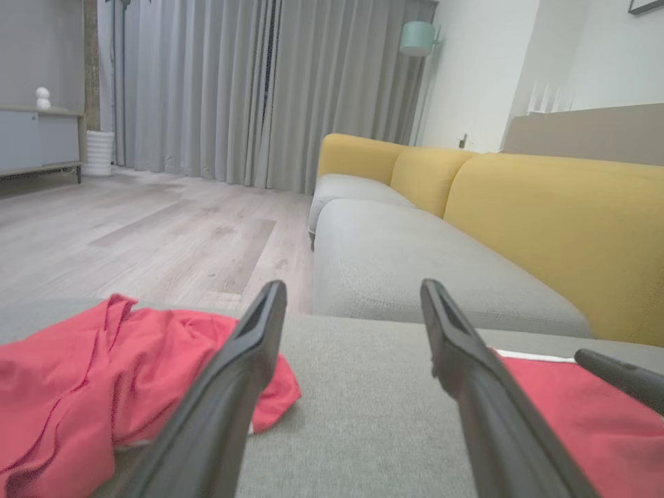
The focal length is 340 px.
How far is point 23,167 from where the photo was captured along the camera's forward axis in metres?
1.96

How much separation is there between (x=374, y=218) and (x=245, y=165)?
8.784 feet

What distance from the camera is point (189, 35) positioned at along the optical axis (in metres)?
3.17

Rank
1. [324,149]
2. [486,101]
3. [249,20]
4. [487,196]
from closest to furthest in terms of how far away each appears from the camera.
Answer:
[487,196]
[486,101]
[324,149]
[249,20]

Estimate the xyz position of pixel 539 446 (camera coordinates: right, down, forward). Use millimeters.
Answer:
(38, 36, 58)

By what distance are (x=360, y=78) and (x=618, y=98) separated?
2.43 meters

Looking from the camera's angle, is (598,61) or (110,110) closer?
(598,61)

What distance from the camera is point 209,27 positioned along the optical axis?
3166 millimetres

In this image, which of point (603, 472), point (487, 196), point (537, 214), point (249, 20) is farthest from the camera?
point (249, 20)

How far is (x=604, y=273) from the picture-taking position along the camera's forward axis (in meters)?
0.71

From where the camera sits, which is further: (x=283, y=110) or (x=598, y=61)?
(x=283, y=110)

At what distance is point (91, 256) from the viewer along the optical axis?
136.9 centimetres

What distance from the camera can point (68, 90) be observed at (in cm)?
269.5

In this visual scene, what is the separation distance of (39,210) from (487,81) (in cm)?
261.3

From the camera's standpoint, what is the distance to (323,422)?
0.844 feet

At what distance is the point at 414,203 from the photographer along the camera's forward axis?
205.2cm

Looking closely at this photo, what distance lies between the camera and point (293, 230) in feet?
7.19

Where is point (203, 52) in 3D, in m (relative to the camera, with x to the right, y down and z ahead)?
(-1.190, -1.816, 3.229)

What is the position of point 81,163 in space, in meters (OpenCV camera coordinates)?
(-1.777, -0.608, 2.479)

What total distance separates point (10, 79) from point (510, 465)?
3160 millimetres

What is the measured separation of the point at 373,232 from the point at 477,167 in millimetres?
748

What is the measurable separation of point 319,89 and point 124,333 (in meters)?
3.51

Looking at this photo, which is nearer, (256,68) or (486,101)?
(486,101)
